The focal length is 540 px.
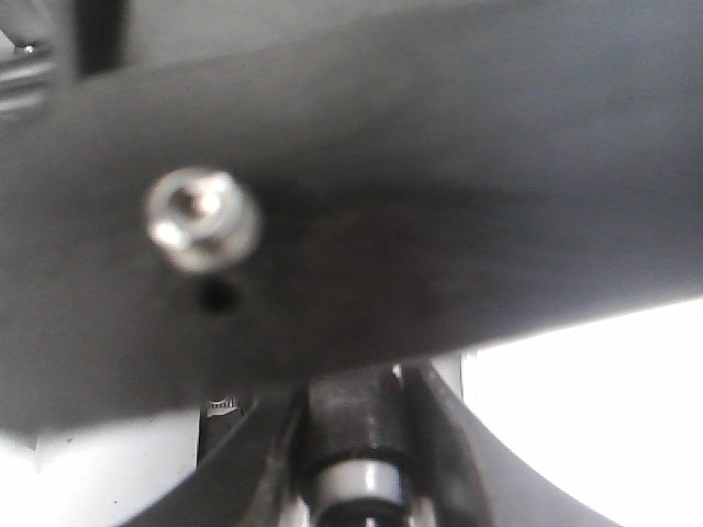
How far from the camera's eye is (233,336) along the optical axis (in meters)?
0.121

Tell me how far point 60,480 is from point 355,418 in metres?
0.634

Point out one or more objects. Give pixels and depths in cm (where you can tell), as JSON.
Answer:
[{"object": "white band", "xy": [356, 478]}, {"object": "screw", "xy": [203, 217], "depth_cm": 13.6}]

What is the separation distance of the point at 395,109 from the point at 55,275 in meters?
0.099

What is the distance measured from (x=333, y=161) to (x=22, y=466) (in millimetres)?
565

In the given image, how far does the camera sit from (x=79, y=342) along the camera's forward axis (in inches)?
5.24

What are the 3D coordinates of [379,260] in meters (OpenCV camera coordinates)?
(0.007, 0.002, 0.123)

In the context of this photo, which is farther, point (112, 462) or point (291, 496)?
point (112, 462)

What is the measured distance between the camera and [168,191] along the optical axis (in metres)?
0.143

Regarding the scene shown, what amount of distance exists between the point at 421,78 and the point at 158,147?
0.248 feet

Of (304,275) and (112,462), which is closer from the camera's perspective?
(304,275)

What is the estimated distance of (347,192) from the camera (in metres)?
0.133

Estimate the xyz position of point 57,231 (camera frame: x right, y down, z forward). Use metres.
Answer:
(-0.079, -0.005, 0.148)

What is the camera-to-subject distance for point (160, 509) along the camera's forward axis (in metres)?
0.065

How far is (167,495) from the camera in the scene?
2.64 inches

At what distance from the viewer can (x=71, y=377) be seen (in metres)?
0.132

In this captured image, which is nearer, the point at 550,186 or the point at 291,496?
the point at 291,496

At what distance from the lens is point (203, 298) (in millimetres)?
127
